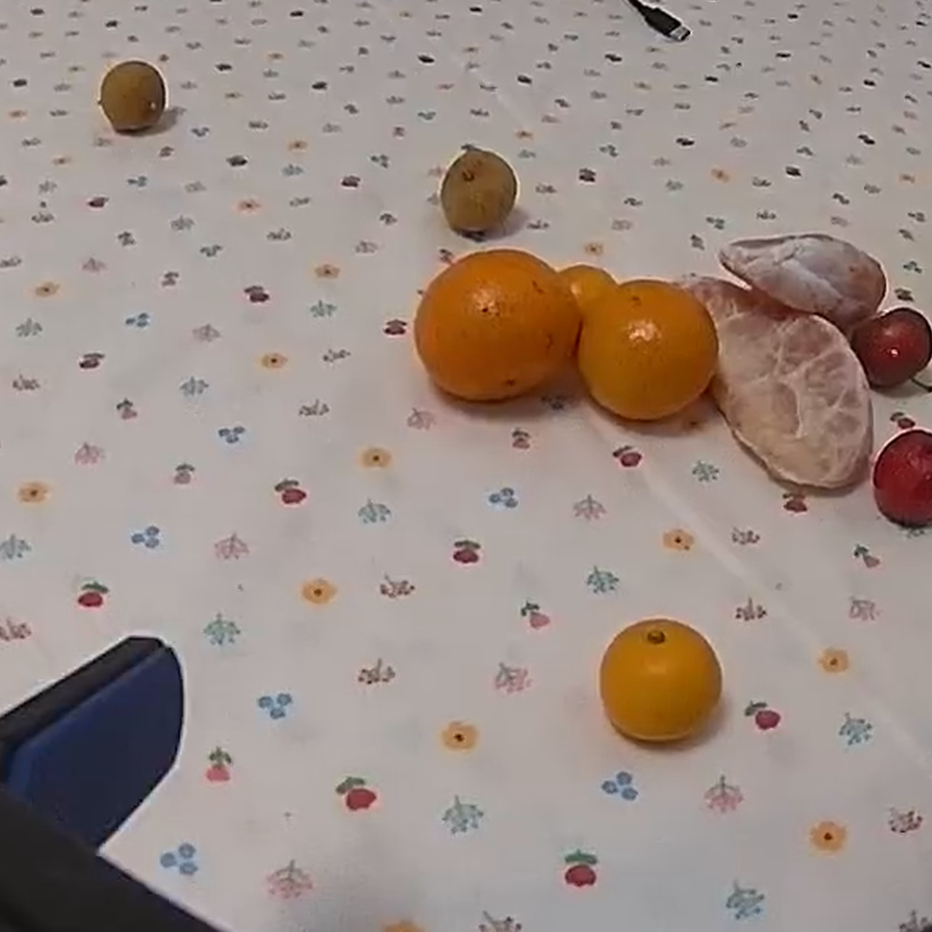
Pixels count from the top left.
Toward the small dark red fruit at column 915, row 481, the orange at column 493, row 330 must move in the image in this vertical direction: down.
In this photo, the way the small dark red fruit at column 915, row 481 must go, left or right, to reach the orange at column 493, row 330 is left.
